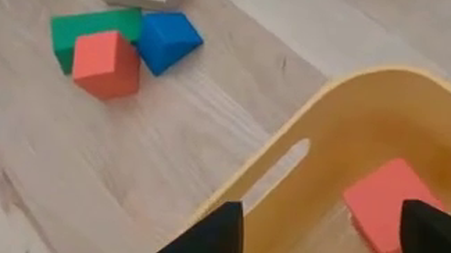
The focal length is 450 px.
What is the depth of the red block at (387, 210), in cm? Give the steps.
Physical size ≈ 3.3 cm
Endpoints: (360, 234), (421, 181)
Apparent size = √((421 - 360)² + (234 - 181)²) = 81 px
Distance = focal length · physical size / apparent size = 450 · 3.3 / 81 = 18.3 cm
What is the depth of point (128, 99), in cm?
29.3
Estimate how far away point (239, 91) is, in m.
0.28
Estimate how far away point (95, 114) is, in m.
0.29
